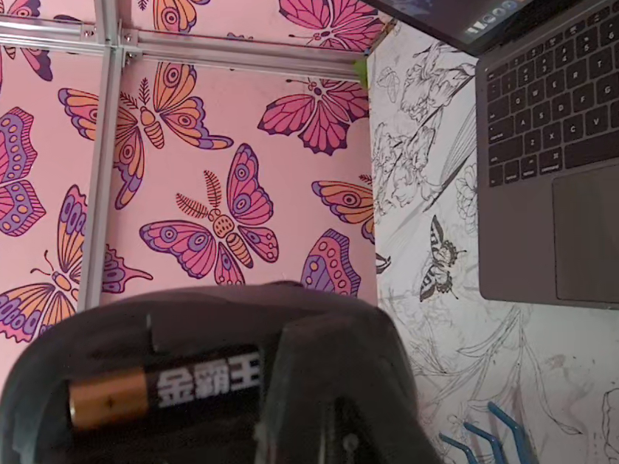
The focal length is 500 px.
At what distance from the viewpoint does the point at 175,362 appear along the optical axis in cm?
10.2

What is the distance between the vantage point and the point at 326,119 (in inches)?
32.55

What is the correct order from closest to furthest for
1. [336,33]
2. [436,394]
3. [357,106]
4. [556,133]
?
[556,133], [436,394], [336,33], [357,106]

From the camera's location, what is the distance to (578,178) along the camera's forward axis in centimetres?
42.8

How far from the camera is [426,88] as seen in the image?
633 mm

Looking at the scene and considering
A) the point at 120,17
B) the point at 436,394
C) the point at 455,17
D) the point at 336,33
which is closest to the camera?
the point at 455,17

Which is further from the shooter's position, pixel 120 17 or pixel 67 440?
pixel 120 17

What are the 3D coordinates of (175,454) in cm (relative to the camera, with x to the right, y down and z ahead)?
(-2.7, 4.2, 10.0)

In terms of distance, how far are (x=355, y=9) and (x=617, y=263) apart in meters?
0.47

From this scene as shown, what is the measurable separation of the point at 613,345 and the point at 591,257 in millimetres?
55

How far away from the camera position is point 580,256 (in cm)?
42.6

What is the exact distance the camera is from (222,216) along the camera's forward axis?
741 mm

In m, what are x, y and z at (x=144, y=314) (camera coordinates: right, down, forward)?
(-0.034, 0.016, 0.099)

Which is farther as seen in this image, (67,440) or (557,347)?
(557,347)

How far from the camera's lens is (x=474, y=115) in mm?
556

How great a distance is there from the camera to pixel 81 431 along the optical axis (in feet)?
0.31

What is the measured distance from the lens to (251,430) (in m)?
0.11

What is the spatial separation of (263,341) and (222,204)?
2.134 ft

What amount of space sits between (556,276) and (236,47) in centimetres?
52.5

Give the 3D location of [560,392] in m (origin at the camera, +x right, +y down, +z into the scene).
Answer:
(0.174, 0.109, 0.450)

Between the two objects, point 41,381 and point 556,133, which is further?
point 556,133

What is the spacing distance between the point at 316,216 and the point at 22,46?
52.2 centimetres

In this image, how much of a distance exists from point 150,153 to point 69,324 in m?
0.67
